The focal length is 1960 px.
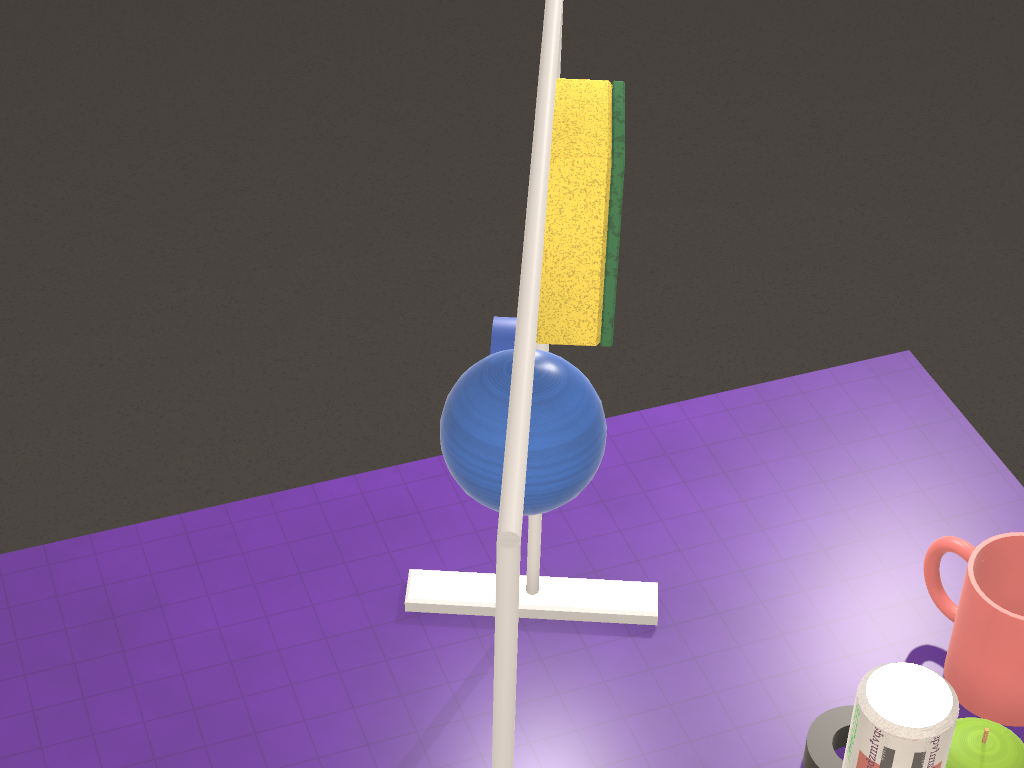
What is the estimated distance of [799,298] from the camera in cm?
275.4

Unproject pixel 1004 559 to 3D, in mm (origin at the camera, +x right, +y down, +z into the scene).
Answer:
(300, 107, 1195)

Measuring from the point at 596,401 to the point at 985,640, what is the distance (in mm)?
475

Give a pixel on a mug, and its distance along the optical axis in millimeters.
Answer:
(984,625), 1149 millimeters

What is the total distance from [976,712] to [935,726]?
19.3cm

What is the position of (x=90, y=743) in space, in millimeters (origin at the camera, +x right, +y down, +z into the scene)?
(-249, 212, 1158)

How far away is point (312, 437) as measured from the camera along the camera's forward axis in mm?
2502

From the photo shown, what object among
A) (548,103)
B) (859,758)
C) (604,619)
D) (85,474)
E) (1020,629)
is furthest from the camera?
(85,474)

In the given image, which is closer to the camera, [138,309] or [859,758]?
[859,758]

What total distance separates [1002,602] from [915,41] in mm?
2258

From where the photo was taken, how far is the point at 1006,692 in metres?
1.167

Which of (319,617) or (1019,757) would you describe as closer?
(1019,757)

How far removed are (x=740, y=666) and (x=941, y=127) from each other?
6.748 feet

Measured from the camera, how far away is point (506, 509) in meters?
0.665

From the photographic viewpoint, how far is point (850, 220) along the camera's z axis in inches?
114.43

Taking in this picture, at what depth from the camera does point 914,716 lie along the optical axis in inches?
39.82

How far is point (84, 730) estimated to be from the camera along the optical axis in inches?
45.91

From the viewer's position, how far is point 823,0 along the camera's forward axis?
3432 millimetres
